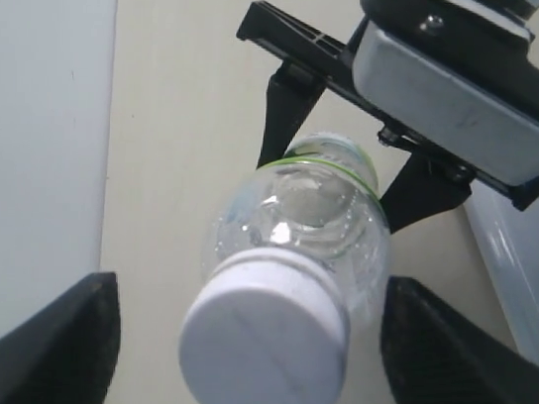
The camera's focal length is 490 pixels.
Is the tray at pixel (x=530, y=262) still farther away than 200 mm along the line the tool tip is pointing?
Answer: No.
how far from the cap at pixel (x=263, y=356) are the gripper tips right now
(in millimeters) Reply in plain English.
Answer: Distance from the fingertips to the cap at pixel (x=263, y=356): 19 mm.
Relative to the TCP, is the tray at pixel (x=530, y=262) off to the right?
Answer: Yes.
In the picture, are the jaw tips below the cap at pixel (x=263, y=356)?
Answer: No.
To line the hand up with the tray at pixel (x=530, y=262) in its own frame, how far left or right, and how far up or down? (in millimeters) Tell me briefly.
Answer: Go 153 mm right and 66 mm down.
